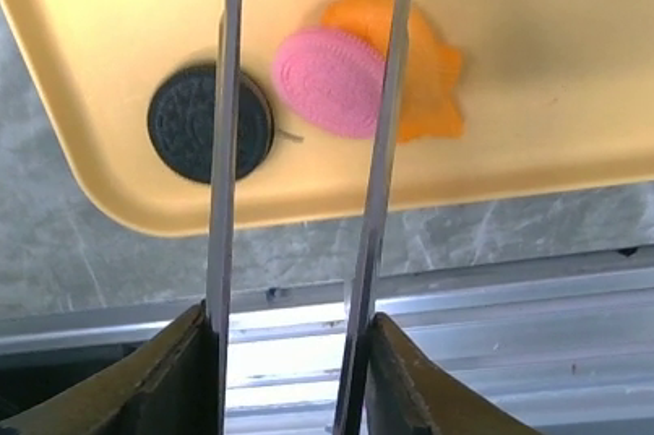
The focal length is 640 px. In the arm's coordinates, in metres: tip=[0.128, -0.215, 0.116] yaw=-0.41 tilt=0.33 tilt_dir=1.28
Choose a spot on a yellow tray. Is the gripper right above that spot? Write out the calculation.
Yellow tray: at (636, 7)
Spot straight below the gripper: (315, 143)
Offset right in the picture ≈ 0.105 m
Offset up in the picture ≈ 0.053 m
Picture right, in the arm's axes = (cos(yaw), sin(yaw)) = (cos(-0.41), sin(-0.41)) = (0.917, -0.399)
Picture up, in the arm's axes = (-sin(yaw), cos(yaw)) = (0.399, 0.917)
Move = offset right * picture right + offset up * picture up = 0.105 * (0.917, -0.399) + 0.053 * (0.399, 0.917) = (0.117, 0.007) m
New position = tip + move = (0.128, -0.215) + (0.117, 0.007) = (0.245, -0.208) m
Length of the move = sqrt(0.117^2 + 0.007^2) = 0.117 m
Lined up (within 0.02 m)? 0.117 >= 0.02, so no
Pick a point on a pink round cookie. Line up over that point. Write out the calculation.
Pink round cookie: at (327, 73)
Spot straight below the gripper: (315, 143)
Offset right in the picture ≈ 0.004 m
Offset up in the picture ≈ 0.033 m
Picture right, in the arm's axes = (cos(yaw), sin(yaw)) = (cos(-0.41), sin(-0.41)) = (0.917, -0.399)
Picture up, in the arm's axes = (-sin(yaw), cos(yaw)) = (0.399, 0.917)
Move = offset right * picture right + offset up * picture up = 0.004 * (0.917, -0.399) + 0.033 * (0.399, 0.917) = (0.017, 0.029) m
New position = tip + move = (0.128, -0.215) + (0.017, 0.029) = (0.145, -0.186) m
Length of the move = sqrt(0.017^2 + 0.029^2) = 0.034 m
Lined up already (within 0.02 m)? 0.034 >= 0.02, so no
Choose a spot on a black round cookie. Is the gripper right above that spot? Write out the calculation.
Black round cookie: at (182, 101)
Spot straight below the gripper: (315, 143)
Offset right in the picture ≈ -0.047 m
Offset up in the picture ≈ 0.019 m
Picture right, in the arm's axes = (cos(yaw), sin(yaw)) = (cos(-0.41), sin(-0.41)) = (0.917, -0.399)
Picture up, in the arm's axes = (-sin(yaw), cos(yaw)) = (0.399, 0.917)
Move = offset right * picture right + offset up * picture up = -0.047 * (0.917, -0.399) + 0.019 * (0.399, 0.917) = (-0.036, 0.036) m
New position = tip + move = (0.128, -0.215) + (-0.036, 0.036) = (0.092, -0.179) m
Length of the move = sqrt((-0.036)^2 + 0.036^2) = 0.051 m
Lined up (within 0.02 m)? 0.051 >= 0.02, so no
